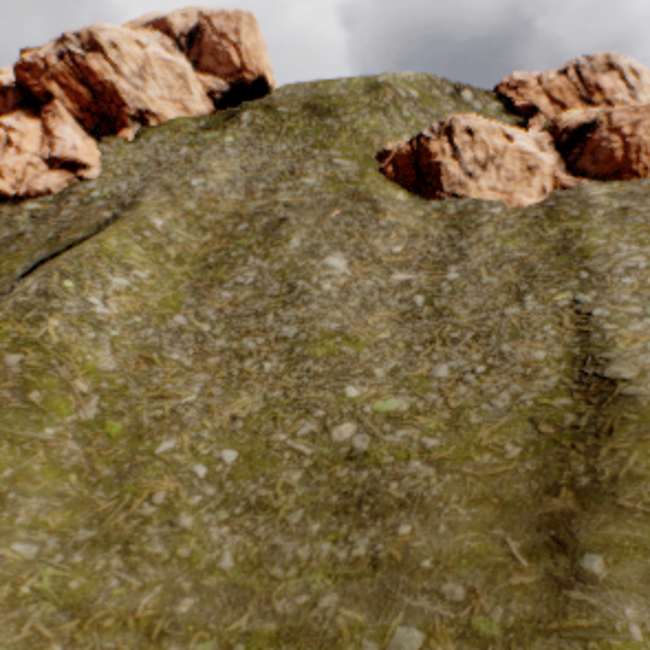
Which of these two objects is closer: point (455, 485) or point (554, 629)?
point (554, 629)

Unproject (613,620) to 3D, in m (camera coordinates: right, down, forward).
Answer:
(8.70, 8.88, 19.63)

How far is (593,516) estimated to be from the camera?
23.5 m

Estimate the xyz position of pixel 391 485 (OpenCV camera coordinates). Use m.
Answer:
(2.87, 6.86, 29.16)

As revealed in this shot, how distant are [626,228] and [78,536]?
36.3 m

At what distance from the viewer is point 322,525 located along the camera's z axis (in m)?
28.3

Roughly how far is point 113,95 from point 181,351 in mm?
44319

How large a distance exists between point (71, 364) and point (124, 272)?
11.0 m

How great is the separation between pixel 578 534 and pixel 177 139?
62.3 meters

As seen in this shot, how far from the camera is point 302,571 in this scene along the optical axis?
26.3 meters

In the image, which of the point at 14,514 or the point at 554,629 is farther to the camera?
the point at 14,514

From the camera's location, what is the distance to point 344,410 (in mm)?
35049

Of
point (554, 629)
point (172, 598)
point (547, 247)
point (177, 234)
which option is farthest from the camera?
point (177, 234)

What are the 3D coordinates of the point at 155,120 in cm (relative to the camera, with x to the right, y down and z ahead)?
(-1722, -2092, 7862)

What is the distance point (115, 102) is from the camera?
77500 mm

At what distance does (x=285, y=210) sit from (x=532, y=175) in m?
19.7

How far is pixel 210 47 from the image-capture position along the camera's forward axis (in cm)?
8303

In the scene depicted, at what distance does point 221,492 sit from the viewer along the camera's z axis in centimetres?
3190

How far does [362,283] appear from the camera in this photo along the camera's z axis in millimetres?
46730

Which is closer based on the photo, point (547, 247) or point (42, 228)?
point (547, 247)

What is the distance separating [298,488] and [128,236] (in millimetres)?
29512

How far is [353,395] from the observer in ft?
118

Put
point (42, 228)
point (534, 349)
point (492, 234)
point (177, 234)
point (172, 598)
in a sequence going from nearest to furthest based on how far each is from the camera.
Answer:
point (172, 598) → point (534, 349) → point (492, 234) → point (177, 234) → point (42, 228)
